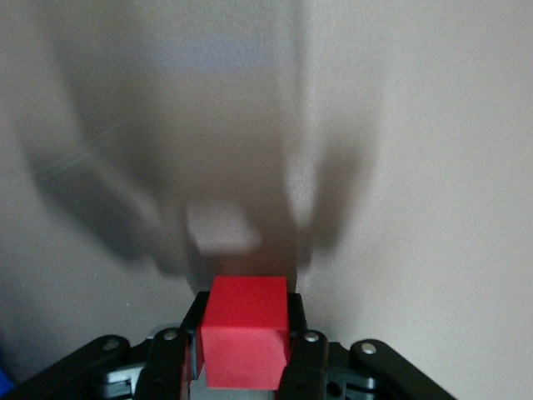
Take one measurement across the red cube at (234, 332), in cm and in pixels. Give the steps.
Actual size ~ 3.4 cm
Endpoints: (200, 332), (288, 332)
Size in the image = 288 - 200 = 88 px
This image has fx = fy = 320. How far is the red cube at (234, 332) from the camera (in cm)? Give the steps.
Depth = focal length * actual size / size in the image = 320 * 3.4 / 88 = 12.4 cm
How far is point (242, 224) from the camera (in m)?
0.152
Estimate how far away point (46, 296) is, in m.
0.168
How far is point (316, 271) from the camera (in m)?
0.164
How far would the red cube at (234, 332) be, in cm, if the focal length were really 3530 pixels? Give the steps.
Depth = focal length * actual size / size in the image = 3530 * 3.4 / 88 = 136.4 cm
